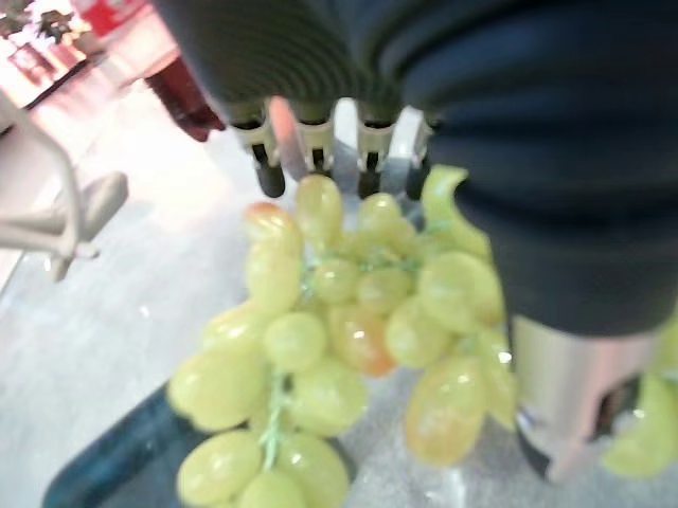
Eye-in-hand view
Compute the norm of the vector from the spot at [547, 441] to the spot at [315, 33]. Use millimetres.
about 94 mm
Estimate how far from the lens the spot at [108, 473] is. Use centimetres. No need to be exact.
about 18 cm
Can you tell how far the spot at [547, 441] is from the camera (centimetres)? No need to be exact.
about 7 cm
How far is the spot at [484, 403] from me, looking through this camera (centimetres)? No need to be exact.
about 11 cm
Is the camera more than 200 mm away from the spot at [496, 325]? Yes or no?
no
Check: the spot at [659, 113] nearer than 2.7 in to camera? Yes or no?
yes
